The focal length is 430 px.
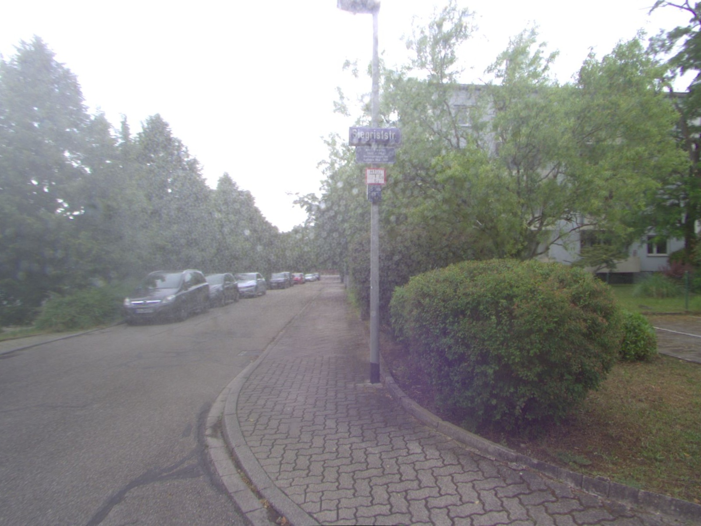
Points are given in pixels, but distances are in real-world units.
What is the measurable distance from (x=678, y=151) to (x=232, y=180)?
42.2 m

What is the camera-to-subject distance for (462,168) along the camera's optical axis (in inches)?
271

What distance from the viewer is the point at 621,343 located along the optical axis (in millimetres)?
3318

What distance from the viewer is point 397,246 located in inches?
249

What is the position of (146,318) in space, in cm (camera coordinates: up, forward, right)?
(-158, 1288, -606)

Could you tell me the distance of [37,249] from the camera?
55.2ft

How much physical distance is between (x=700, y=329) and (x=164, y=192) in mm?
25208

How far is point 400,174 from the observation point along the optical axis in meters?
7.36

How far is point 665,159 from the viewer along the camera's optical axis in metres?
7.83

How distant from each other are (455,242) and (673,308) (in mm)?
10890

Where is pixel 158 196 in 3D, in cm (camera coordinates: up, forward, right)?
(369, 2501, -1105)

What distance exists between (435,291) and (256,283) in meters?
22.5

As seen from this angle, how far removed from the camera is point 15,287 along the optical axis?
15.1 metres

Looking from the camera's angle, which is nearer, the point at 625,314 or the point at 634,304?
the point at 625,314

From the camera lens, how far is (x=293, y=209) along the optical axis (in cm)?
2244

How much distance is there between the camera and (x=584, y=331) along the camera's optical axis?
3.12 meters

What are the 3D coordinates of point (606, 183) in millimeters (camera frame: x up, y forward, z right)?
(1155, 6433, 3859)

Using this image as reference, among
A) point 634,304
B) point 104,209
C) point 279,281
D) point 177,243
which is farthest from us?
point 279,281

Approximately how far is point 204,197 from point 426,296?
24.5 meters

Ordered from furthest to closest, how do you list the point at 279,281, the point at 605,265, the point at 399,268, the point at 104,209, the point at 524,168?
1. the point at 279,281
2. the point at 605,265
3. the point at 104,209
4. the point at 524,168
5. the point at 399,268

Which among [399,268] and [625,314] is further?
[399,268]

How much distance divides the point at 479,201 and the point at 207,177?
874 inches

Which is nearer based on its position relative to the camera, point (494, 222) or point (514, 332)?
point (514, 332)
